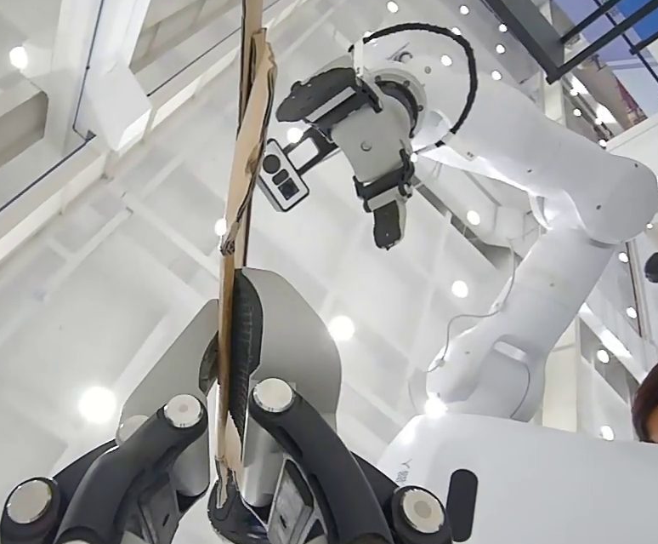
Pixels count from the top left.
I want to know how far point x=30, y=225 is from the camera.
About 2.415 meters from the camera.
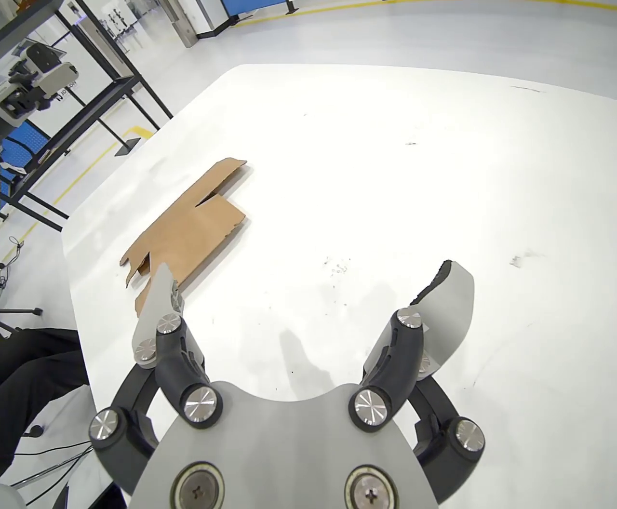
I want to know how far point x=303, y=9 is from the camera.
About 2.574 meters from the camera.
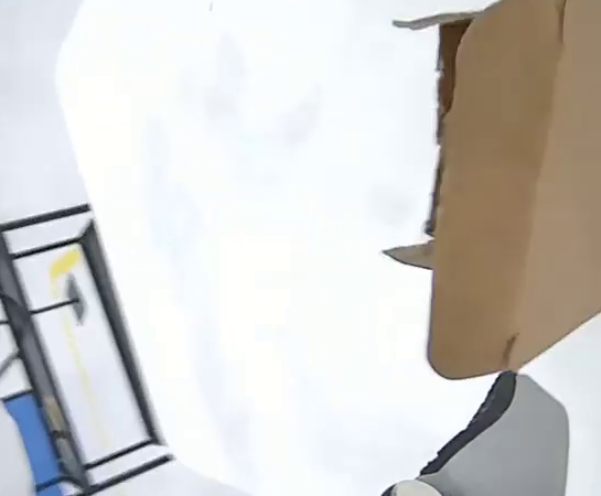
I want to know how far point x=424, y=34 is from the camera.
About 0.320 meters from the camera.
